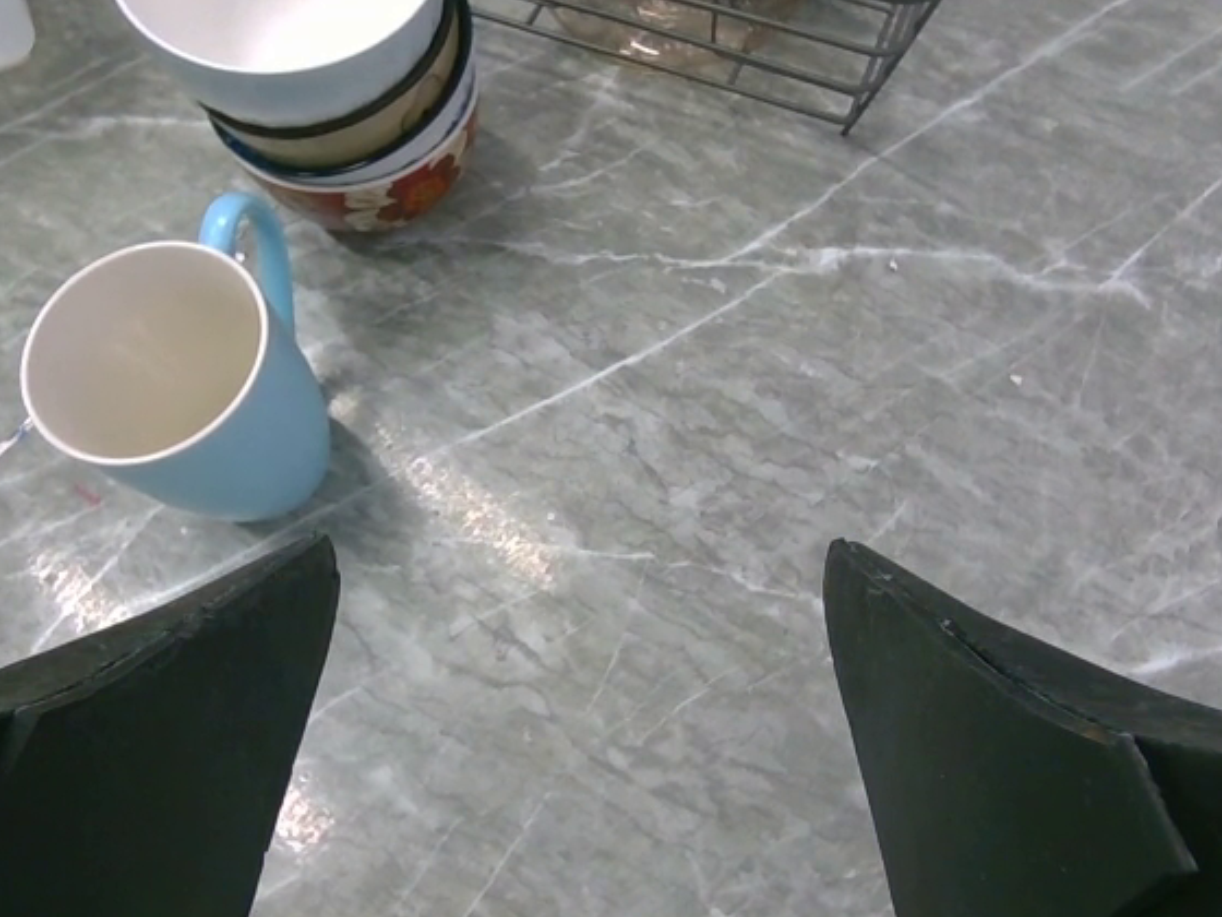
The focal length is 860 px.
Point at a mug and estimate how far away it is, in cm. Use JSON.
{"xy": [169, 380], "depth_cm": 33.8}
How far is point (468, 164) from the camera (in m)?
0.431
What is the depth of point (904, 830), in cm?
10.9
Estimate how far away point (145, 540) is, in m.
0.365
